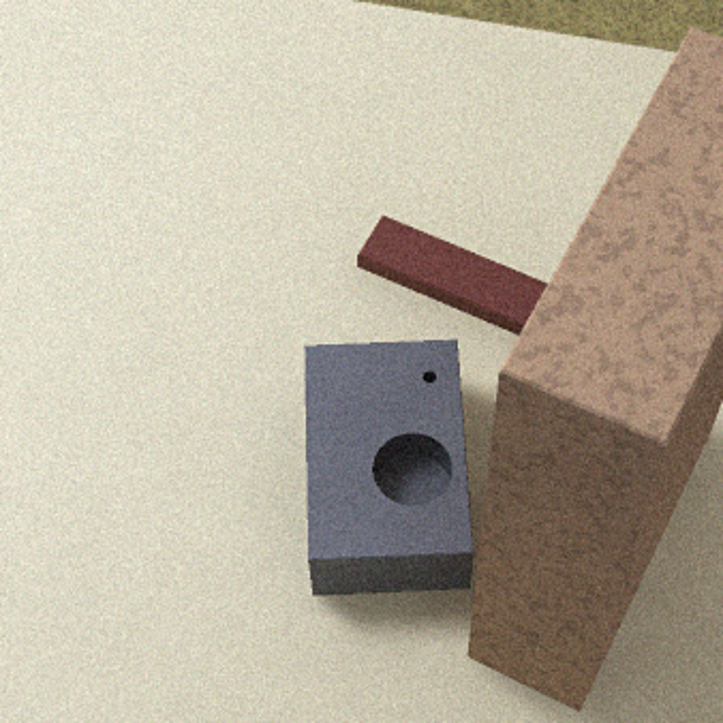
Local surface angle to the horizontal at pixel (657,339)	0°
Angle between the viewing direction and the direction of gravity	30°
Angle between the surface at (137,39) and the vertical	90°
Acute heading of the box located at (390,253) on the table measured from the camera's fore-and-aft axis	61°
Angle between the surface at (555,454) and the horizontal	90°
